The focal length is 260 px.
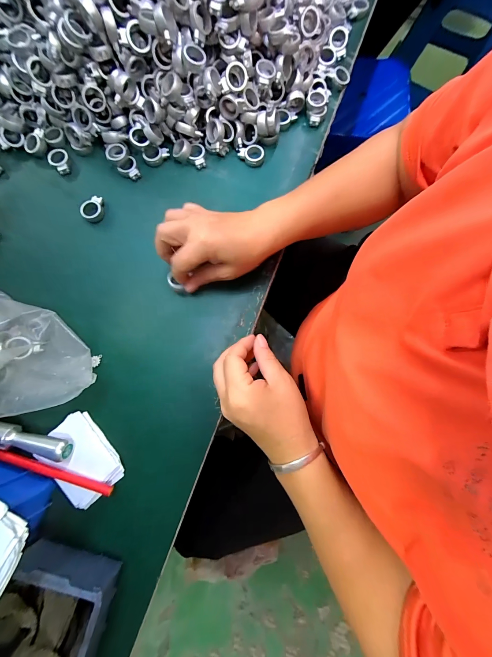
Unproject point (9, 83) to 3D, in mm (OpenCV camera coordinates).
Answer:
(-296, -306, 325)

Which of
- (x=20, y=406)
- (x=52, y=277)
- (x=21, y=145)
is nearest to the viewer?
(x=20, y=406)

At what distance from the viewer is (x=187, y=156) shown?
1.138 feet

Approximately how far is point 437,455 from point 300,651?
1201 mm

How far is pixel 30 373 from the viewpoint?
0.279m

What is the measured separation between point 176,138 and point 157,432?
37.6 cm

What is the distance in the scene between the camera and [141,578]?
0.265m

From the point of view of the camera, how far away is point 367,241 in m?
0.254

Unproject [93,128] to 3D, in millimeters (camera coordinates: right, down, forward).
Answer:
(-198, -260, 337)

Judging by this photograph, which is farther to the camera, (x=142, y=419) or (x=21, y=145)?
(x=21, y=145)

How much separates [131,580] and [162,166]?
0.482 m

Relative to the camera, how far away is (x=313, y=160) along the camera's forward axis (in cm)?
35.9

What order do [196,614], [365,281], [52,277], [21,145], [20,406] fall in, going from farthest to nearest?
[196,614]
[21,145]
[52,277]
[20,406]
[365,281]

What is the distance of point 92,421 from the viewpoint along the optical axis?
285 mm

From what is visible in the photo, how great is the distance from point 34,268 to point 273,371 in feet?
1.022

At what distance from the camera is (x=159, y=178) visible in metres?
0.352

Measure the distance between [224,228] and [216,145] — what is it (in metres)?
0.157

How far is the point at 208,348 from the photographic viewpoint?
31.5cm

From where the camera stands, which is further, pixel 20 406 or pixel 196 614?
pixel 196 614

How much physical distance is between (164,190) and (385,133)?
0.887 feet

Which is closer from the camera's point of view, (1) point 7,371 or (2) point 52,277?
(1) point 7,371

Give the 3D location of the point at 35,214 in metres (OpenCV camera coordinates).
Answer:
(-0.268, -0.145, 0.331)

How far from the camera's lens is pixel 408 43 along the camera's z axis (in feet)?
2.683
